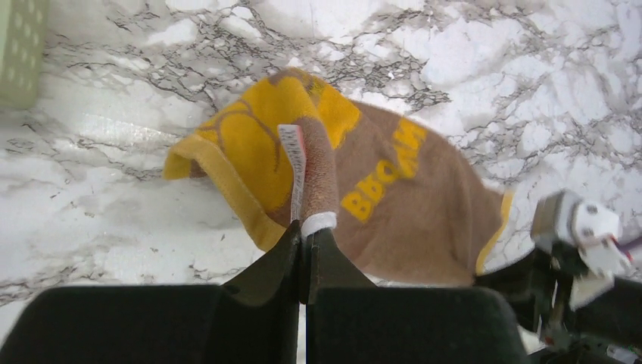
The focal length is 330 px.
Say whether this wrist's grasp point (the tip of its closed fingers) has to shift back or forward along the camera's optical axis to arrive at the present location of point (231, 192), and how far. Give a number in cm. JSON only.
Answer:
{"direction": "forward", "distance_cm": 4.0}

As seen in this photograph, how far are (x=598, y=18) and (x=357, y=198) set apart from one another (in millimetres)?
535

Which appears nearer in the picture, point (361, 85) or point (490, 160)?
point (361, 85)

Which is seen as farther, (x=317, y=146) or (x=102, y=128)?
(x=102, y=128)

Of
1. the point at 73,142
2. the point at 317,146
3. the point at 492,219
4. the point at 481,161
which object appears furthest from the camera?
the point at 481,161

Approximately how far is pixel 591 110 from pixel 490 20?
0.26 metres

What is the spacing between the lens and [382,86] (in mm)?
354

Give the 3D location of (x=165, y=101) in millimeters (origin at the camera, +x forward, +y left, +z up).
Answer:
(266, 129, 69)

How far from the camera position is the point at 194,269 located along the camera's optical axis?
0.28 m

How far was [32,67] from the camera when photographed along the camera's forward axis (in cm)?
21.1

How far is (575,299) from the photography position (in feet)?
0.86

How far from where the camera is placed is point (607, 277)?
25.5 cm

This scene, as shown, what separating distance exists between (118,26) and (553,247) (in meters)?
0.36

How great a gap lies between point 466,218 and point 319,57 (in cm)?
23.3

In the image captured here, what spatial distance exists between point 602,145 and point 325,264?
66.3 cm

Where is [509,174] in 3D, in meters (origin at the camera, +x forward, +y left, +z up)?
(0.452, -0.257, 0.017)

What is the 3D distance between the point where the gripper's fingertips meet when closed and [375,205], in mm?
179

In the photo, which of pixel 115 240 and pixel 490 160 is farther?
pixel 490 160

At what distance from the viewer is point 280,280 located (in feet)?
0.26

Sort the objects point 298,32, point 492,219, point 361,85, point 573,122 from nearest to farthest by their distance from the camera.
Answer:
1. point 298,32
2. point 361,85
3. point 492,219
4. point 573,122

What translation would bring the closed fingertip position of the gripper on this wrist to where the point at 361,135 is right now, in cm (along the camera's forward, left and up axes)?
(14.7, -4.1, 6.4)

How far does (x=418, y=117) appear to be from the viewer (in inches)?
14.86

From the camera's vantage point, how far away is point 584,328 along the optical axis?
26.3 cm

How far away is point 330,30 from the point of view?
0.32m

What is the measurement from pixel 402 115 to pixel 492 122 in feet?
0.49

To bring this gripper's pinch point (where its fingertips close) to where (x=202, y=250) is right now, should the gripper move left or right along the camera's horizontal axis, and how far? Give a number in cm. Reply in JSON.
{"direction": "left", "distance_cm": 9.9}

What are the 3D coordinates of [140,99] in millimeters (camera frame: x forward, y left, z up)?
(258, 145, 68)
